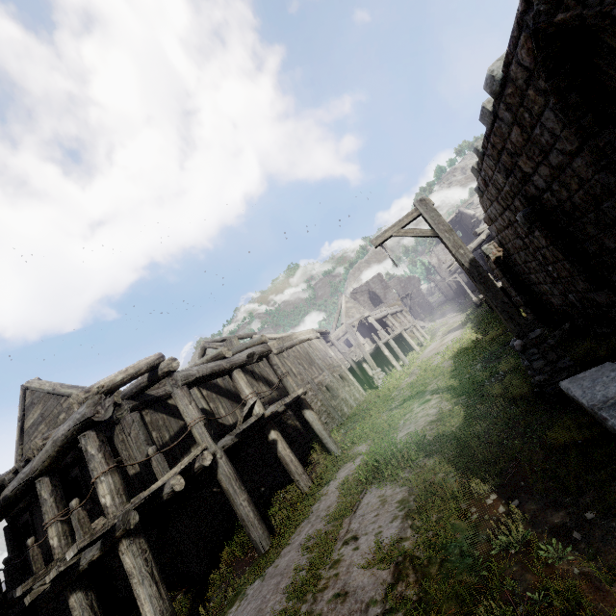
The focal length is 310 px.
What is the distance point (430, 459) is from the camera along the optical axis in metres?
6.15

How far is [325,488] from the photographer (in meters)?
8.08

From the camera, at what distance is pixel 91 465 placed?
6.06 metres

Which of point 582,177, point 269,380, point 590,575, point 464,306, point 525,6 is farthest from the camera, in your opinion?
point 464,306

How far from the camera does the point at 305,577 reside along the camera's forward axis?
496 centimetres

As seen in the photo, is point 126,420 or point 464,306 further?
point 464,306

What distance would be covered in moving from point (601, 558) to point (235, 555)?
8008mm

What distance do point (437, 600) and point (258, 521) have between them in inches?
203

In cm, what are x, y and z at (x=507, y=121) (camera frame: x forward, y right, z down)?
(579, 375, -350)

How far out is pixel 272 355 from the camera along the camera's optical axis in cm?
1238

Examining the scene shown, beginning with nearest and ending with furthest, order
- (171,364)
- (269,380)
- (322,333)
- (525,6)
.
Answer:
(525,6)
(171,364)
(269,380)
(322,333)

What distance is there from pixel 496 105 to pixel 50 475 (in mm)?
12441

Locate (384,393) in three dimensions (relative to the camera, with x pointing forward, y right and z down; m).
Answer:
(17.02, 4.23, 4.71)

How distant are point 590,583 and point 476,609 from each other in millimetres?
1033

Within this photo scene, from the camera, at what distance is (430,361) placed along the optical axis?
1712cm

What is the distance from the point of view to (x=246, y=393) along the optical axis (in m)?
10.1

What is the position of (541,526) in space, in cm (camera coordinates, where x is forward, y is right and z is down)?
(355, 269, 251)

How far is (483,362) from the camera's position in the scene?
10.8 meters

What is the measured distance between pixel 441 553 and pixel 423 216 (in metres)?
5.99

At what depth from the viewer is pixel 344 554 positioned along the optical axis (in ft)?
16.1

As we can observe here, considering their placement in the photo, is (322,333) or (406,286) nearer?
(322,333)

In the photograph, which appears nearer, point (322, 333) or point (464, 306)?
point (322, 333)

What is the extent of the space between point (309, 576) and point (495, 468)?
336 centimetres
